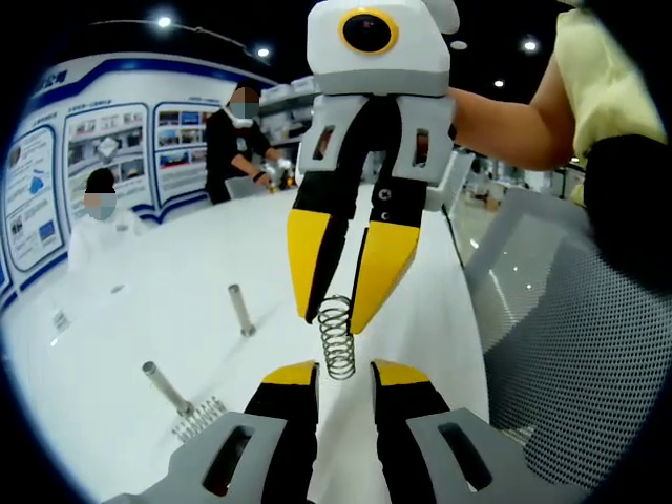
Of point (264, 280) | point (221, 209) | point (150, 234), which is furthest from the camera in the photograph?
point (221, 209)

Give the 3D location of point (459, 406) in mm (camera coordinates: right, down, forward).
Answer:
(93, 117, 127)

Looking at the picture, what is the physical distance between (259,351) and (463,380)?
192 mm

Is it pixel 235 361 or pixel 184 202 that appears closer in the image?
pixel 235 361

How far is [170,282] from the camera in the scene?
1.026 ft

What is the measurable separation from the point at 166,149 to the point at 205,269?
220.0 cm

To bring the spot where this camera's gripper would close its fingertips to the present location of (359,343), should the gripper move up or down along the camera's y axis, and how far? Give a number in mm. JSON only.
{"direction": "down", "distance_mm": 25}

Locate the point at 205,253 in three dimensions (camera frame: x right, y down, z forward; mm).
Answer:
(-303, -9, 434)

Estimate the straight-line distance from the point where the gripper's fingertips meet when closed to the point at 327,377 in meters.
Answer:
0.070

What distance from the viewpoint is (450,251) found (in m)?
0.406

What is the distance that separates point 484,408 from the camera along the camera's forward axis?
0.389ft

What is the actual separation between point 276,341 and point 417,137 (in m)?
0.211

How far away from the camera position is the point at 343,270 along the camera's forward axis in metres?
0.347

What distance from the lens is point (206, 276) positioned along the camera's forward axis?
33.5 cm

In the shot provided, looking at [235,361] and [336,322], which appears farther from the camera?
[235,361]

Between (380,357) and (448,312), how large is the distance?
0.109 m

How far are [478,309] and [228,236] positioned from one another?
1.916 ft

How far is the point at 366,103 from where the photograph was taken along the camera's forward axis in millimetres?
106

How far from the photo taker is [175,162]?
66.38 inches

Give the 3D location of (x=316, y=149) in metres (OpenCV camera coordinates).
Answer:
(-0.012, -0.057, 0.107)

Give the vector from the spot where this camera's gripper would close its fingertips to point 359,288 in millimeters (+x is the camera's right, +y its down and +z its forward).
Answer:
(4, -47, -30)

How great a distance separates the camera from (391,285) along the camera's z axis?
83 mm

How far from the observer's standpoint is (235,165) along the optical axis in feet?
4.120

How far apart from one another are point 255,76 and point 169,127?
163.1 centimetres

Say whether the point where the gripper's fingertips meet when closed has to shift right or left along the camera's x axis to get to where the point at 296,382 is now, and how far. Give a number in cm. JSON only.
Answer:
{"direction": "left", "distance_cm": 2.2}

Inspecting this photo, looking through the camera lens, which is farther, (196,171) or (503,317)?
(196,171)

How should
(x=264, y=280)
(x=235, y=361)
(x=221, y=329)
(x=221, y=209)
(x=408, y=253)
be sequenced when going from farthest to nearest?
(x=221, y=209)
(x=264, y=280)
(x=221, y=329)
(x=235, y=361)
(x=408, y=253)
